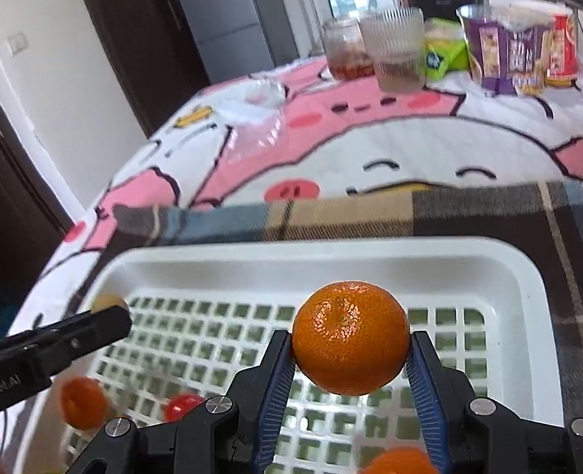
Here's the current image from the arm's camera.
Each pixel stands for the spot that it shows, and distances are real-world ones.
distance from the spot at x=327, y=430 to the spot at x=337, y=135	0.315 m
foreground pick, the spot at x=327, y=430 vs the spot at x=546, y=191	the spot at x=327, y=430
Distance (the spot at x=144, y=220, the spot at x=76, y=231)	0.199 m
